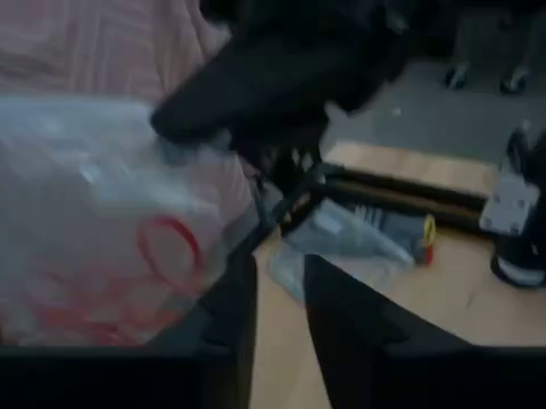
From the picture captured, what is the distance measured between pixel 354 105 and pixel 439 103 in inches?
96.46

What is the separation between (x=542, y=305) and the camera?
0.449m

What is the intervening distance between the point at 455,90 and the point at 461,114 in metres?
0.319

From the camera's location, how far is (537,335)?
1.382 ft

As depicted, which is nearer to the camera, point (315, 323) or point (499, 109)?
point (315, 323)

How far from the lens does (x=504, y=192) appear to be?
0.538m

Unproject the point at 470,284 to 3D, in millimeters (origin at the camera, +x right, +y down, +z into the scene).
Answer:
(252, 103, 485)

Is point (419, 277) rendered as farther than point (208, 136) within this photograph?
Yes

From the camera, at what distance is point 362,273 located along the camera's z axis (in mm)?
514

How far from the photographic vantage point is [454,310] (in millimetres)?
460

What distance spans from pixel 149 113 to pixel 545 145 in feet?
1.525

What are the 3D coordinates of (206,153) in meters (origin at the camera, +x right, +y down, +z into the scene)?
(-0.025, -0.019, 0.138)

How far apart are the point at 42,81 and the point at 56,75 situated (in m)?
0.036

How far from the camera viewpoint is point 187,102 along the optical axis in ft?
0.423

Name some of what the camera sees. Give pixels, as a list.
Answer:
- bag [52,205]

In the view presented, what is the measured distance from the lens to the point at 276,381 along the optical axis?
1.389ft

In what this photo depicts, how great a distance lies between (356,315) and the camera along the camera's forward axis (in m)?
0.072

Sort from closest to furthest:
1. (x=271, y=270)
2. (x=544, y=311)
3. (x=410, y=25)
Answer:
(x=410, y=25) < (x=544, y=311) < (x=271, y=270)
